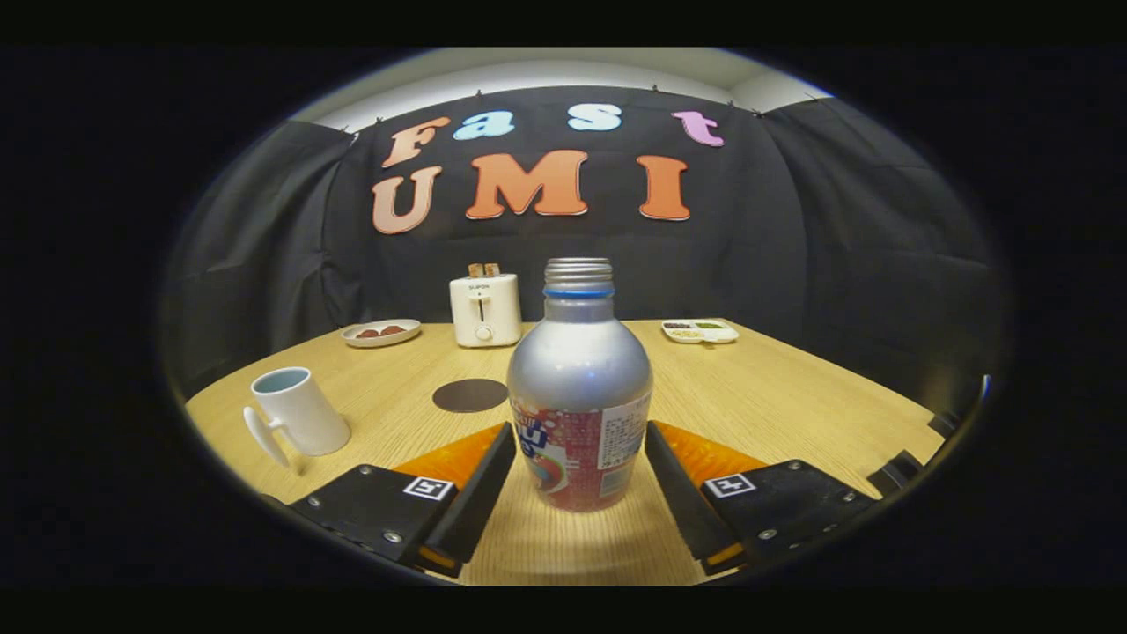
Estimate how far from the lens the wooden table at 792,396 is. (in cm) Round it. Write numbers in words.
Twenty-eight centimetres.
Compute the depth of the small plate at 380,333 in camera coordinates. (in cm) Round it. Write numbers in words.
Fifty-eight centimetres.
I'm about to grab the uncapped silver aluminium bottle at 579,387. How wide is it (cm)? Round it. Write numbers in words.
Six centimetres.
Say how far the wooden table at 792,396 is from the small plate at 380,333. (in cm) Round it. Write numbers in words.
Eighty-three centimetres.
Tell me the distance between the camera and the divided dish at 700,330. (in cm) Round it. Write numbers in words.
Fifty-nine centimetres.
